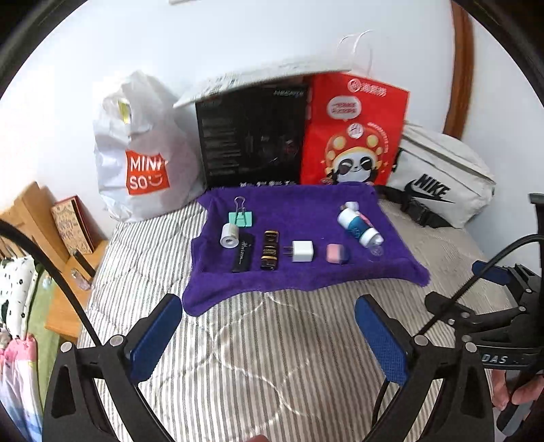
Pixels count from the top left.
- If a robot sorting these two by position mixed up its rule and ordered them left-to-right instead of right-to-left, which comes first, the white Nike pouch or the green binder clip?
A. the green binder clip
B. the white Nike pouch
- A.
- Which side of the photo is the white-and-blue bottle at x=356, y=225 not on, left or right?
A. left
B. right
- A.
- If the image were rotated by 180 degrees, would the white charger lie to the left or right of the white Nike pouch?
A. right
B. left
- A.
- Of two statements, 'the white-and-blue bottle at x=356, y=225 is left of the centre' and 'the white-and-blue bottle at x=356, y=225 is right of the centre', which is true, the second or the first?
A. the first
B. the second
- B.
